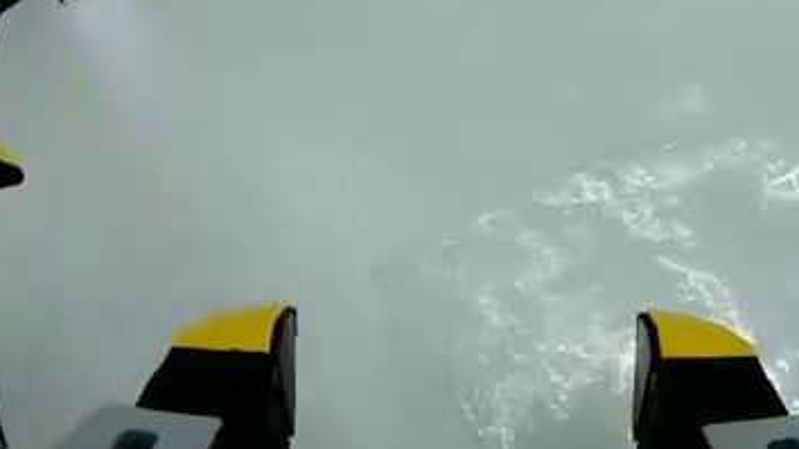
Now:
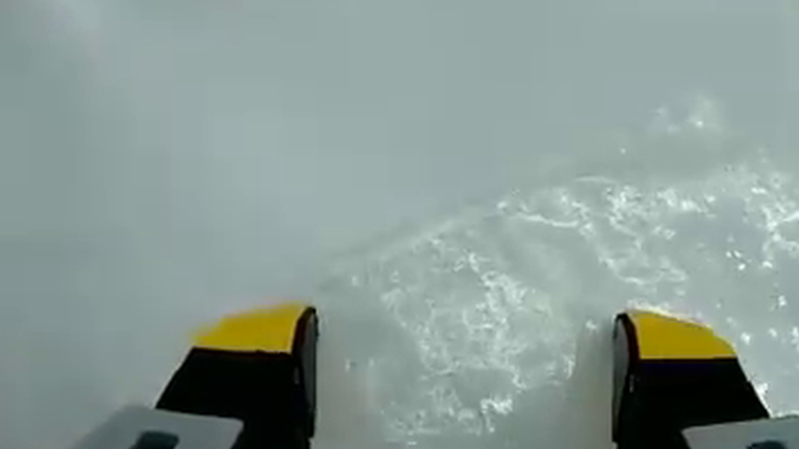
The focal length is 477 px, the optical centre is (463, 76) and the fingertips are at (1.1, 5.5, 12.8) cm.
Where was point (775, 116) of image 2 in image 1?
[789, 106]
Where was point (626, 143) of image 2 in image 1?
[647, 146]
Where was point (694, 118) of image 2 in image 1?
[711, 118]
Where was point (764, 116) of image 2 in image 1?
[778, 107]
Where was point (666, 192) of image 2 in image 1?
[684, 188]
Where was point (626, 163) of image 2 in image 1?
[643, 162]
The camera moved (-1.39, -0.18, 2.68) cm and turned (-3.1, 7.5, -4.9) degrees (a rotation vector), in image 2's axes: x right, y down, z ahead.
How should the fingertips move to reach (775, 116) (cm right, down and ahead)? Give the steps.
In image 1: (789, 106)
Lens distortion: too large to triangulate
Depth ≈ 19.1 cm
Right of the camera ≈ 14.8 cm
Down from the camera ≈ 1.9 cm
Offset = (right, down, depth) - fingertips = (14.8, 1.9, 19.1) - (1.1, 5.5, 12.8) = (13.7, -3.6, 6.3) cm
Would closing now pinch that exact spot? no
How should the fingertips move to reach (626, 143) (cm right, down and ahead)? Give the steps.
In image 1: (647, 146)
Lens distortion: small
Corrected for the turn = (647, 146) rotated by (3.1, -7.5, 4.9) degrees = (572, 130)
Disparity in x = 572 - 626 = -54 px
Pixels from centre = 572 - 463 = 109 px
Depth = (focal length * move right - pixels from centre * move ahead) / disparity = (477 * (-1.39) - 109 * 2.68) / (-54) = (-663.03 - 292.12) / (-54) = -955.15 / (-54) = 17.7 cm
Right of the camera ≈ 6.4 cm
Down from the camera ≈ 2.6 cm
Offset = (right, down, depth) - fingertips = (6.4, 2.6, 17.7) - (1.1, 5.5, 12.8) = (5.3, -2.9, 4.9) cm
Would closing now pinch that exact spot? no
